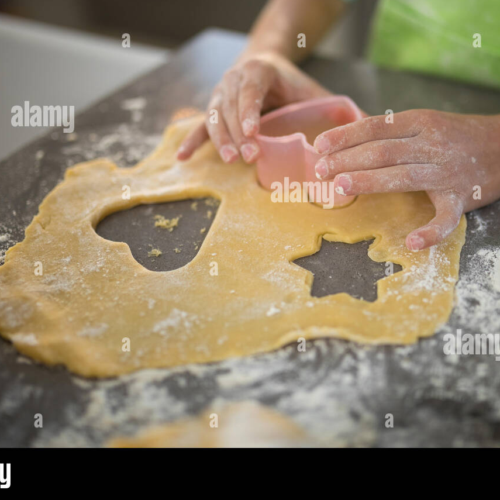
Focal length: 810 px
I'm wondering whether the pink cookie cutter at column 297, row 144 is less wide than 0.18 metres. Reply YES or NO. YES
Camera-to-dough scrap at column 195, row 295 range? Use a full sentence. The dough scrap at column 195, row 295 sits 0.483 metres from the camera.
